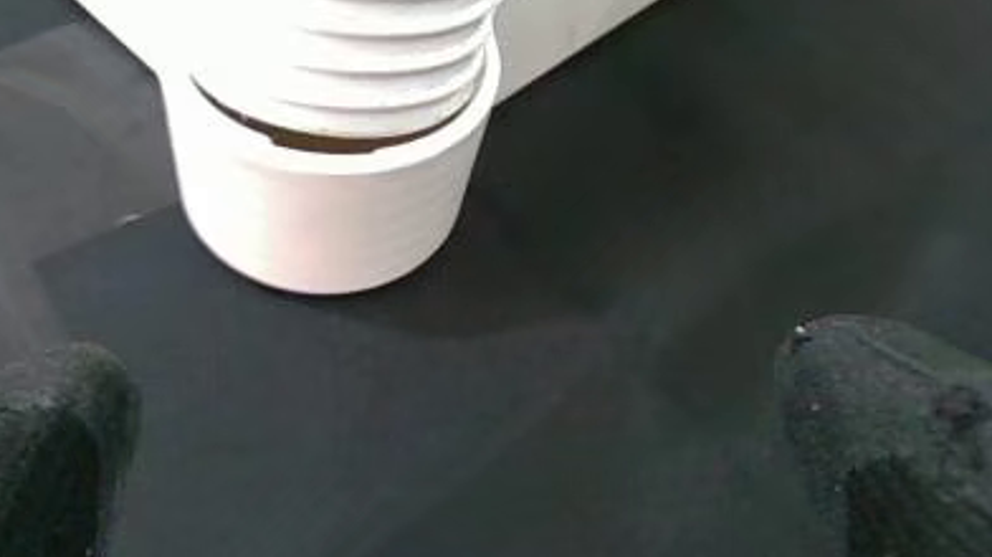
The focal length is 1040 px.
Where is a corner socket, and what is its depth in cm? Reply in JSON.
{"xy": [332, 196], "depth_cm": 17.7}
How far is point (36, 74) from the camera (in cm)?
23.7
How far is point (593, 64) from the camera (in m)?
0.256
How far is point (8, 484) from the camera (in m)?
0.074
